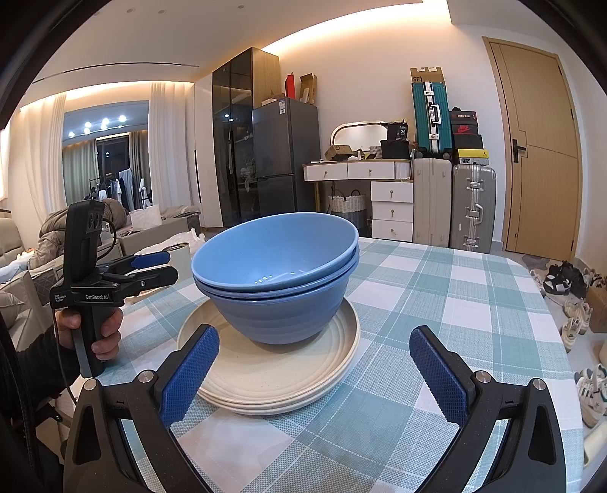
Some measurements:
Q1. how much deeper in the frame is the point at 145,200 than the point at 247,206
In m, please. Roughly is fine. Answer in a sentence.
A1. Along the optical axis, the point at 145,200 is offset behind the point at 247,206 by 0.5 m.

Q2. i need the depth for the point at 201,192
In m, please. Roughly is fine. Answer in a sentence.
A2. In this image, the depth of the point at 201,192 is roughly 3.4 m.

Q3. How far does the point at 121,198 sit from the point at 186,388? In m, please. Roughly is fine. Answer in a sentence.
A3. The straight-line distance between the point at 186,388 and the point at 121,198 is 5.4 m.

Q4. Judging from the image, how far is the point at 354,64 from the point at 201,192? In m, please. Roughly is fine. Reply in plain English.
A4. Straight-line distance, the point at 354,64 to the point at 201,192: 2.9 m.

